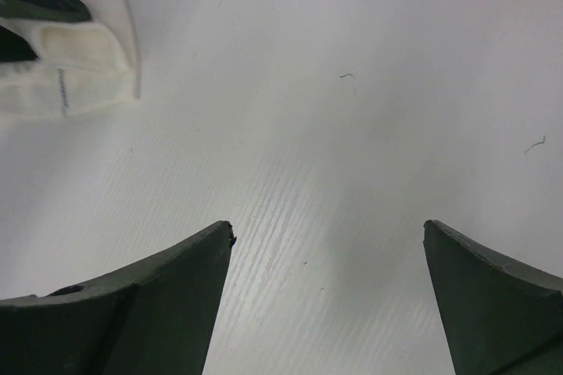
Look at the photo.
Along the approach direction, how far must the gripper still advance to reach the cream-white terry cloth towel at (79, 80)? About 17 cm, forward only.
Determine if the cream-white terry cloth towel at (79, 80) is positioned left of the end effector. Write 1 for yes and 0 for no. 1
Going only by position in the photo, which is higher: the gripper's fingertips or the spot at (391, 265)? In the photo, the gripper's fingertips appear higher than the spot at (391, 265).
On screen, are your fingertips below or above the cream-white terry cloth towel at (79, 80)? The fingertips appear below the cream-white terry cloth towel at (79, 80) in the shot.
